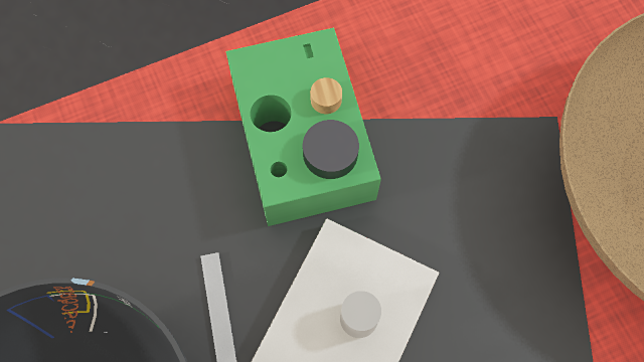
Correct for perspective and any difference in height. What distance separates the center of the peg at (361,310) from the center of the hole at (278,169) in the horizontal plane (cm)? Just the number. 10.9
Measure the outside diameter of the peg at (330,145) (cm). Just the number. 3.7
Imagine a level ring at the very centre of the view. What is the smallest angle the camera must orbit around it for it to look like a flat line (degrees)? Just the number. 69
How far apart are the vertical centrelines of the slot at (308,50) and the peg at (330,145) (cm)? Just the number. 8.1
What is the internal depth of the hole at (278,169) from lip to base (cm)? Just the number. 2.3
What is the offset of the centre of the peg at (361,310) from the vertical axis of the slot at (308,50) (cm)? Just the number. 19.0
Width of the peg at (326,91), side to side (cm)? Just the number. 2.2
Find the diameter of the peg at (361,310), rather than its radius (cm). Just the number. 2.5
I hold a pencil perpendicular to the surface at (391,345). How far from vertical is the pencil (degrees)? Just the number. 0
